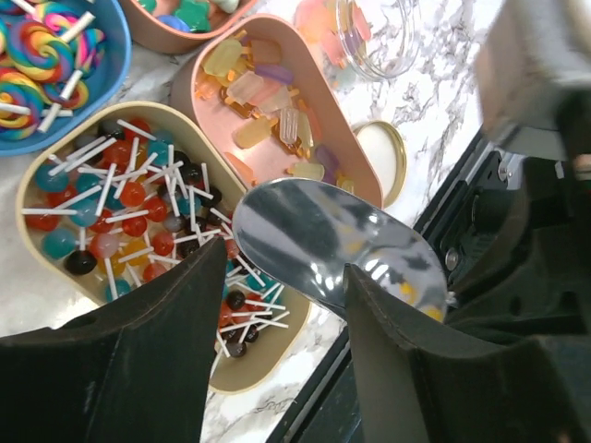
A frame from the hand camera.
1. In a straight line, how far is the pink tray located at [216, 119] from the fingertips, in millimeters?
138 mm
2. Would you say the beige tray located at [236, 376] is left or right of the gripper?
left
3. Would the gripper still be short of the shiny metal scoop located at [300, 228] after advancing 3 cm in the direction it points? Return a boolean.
false
